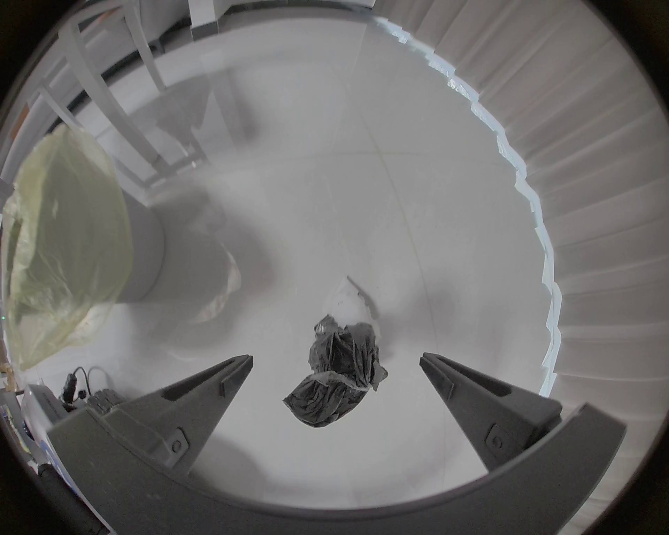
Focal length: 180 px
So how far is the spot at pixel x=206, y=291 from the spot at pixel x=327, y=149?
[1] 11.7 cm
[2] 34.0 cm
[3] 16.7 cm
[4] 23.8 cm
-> [2]
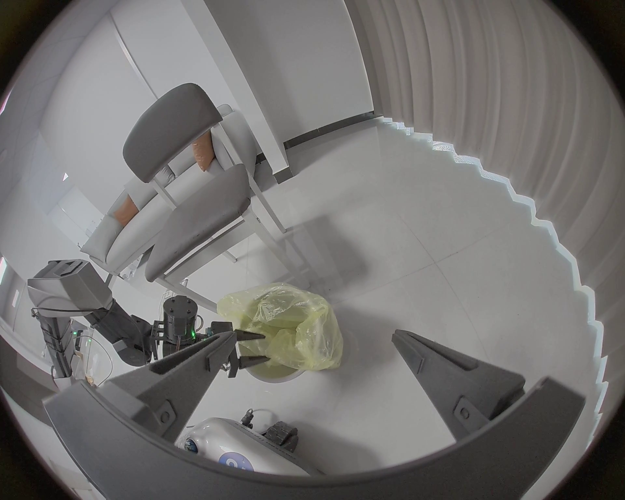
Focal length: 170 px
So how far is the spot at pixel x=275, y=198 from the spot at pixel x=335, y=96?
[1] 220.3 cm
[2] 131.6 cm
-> [2]
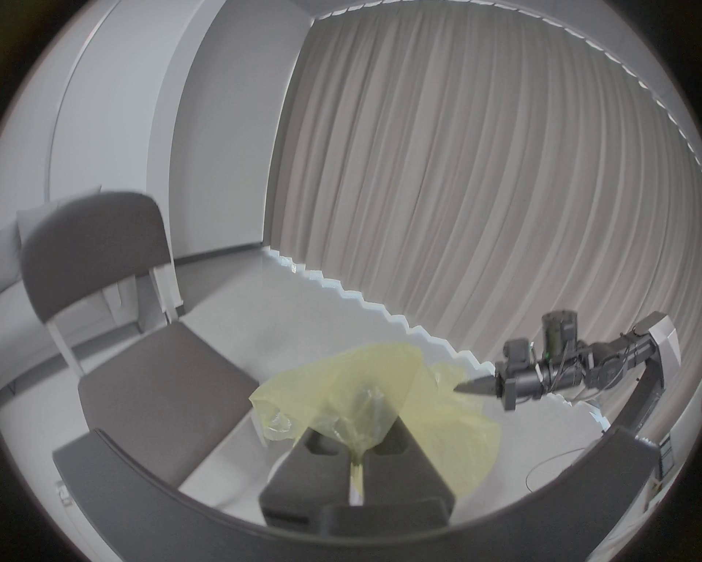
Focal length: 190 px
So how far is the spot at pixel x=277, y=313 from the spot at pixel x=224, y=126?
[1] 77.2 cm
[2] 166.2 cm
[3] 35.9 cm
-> [2]
